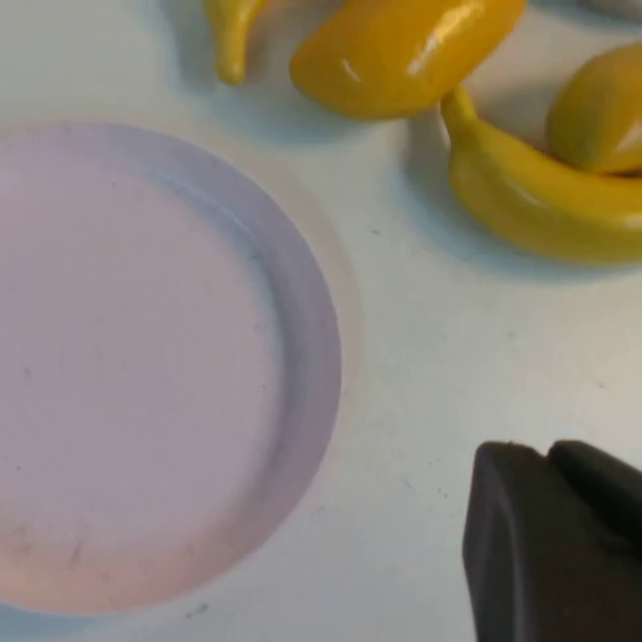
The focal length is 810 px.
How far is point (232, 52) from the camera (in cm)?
34.5
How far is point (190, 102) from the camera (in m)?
0.354
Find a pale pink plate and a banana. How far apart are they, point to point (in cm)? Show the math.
Pale pink plate: at (83, 351), depth: about 31.1 cm
Banana: at (562, 213), depth: about 33.4 cm
Offset in the image plane: about 20.1 cm
Depth offset = 33.4 - 31.1 = 2.3 cm
Total distance = sqrt(offset in the image plane^2 + depth offset^2) = sqrt(20.1^2 + 2.3^2) = 20.2 cm
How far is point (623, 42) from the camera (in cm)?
41.1
